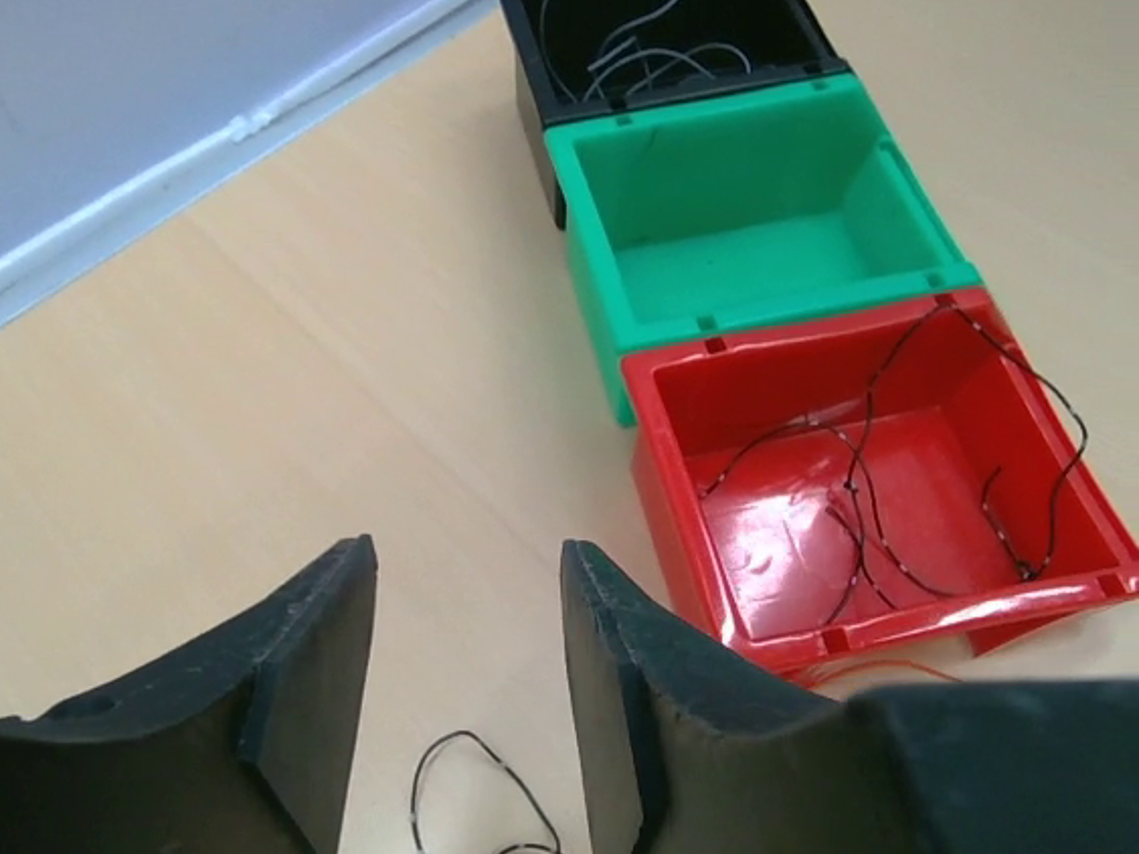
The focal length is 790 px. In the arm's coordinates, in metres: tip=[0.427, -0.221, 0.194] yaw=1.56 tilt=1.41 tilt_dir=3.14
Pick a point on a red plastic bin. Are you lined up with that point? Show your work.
Red plastic bin: pixel (966, 454)
Where the gripper would land if lowered vertically: (513, 738)
Error right in the image ≈ 0.199 m
Error up in the image ≈ 0.113 m
Image right, in the arm's axes = (cos(yaw), sin(yaw)) = (cos(1.56), sin(1.56)) = (0.011, 1.000)
Image up, in the arm's axes = (-sin(yaw), cos(yaw)) = (-1.000, 0.011)
Move = error right * image right + error up * image up = 0.199 * (0.011, 1.000) + 0.113 * (-1.000, 0.011) = (-0.111, 0.200) m
Goal = tip + move = (0.427, -0.221) + (-0.111, 0.200) = (0.316, -0.021) m
Length of the move = sqrt((-0.111)^2 + 0.200^2) = 0.229 m
Lined up (within 0.02 m)? 0.229 >= 0.02, so no
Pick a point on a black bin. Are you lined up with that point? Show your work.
Black bin: pixel (609, 19)
Where the gripper would land if lowered vertically: (513, 738)
Error right in the image ≈ 0.059 m
Error up in the image ≈ 0.351 m
Image right, in the arm's axes = (cos(yaw), sin(yaw)) = (cos(1.56), sin(1.56)) = (0.011, 1.000)
Image up, in the arm's axes = (-sin(yaw), cos(yaw)) = (-1.000, 0.011)
Move = error right * image right + error up * image up = 0.059 * (0.011, 1.000) + 0.351 * (-1.000, 0.011) = (-0.350, 0.063) m
Goal = tip + move = (0.427, -0.221) + (-0.350, 0.063) = (0.077, -0.158) m
Length of the move = sqrt((-0.350)^2 + 0.063^2) = 0.356 m
Lined up (within 0.02 m)? 0.356 >= 0.02, so no
